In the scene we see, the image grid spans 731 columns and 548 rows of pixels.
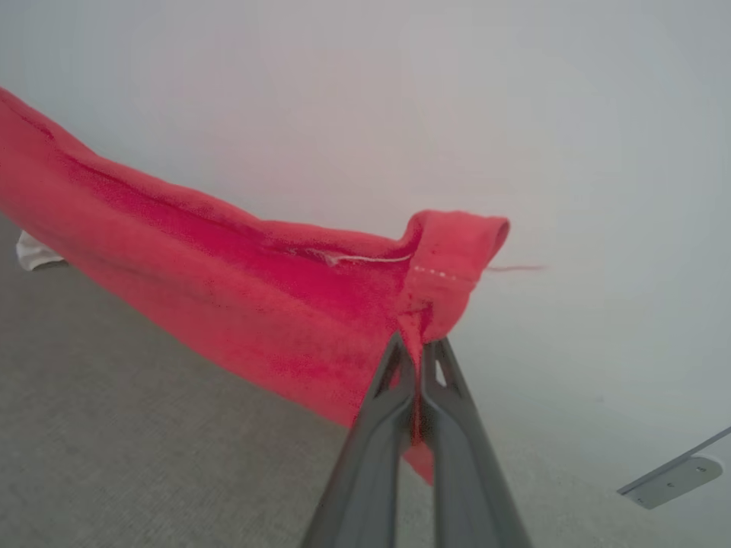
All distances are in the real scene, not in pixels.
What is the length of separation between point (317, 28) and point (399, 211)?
157mm

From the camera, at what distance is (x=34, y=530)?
0.181 metres

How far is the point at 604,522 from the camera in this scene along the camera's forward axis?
24.9 centimetres

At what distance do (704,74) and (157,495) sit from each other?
1.318 feet

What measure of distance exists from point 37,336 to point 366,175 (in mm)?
260

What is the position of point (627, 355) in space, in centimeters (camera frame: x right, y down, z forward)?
(26.0, 8.2, 34.6)

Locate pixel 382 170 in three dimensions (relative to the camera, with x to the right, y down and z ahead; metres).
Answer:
(0.015, -0.091, 0.333)

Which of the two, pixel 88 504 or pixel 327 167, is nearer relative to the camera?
pixel 88 504

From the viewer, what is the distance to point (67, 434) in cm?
21.5

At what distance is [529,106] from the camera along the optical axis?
259mm

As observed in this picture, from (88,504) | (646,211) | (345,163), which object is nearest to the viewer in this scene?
(88,504)

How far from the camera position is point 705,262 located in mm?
269

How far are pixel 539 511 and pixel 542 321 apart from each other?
0.569ft

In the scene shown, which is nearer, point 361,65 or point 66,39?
point 361,65

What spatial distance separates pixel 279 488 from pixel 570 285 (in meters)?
0.281

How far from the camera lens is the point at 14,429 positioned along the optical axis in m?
0.211

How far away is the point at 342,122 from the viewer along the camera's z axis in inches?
12.65

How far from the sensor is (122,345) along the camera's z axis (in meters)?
0.264

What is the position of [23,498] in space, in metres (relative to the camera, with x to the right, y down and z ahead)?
(-0.164, 0.108, 0.189)

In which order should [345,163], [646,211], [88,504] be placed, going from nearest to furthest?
[88,504]
[646,211]
[345,163]

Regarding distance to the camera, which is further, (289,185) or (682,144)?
(289,185)

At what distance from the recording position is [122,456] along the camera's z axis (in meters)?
0.213
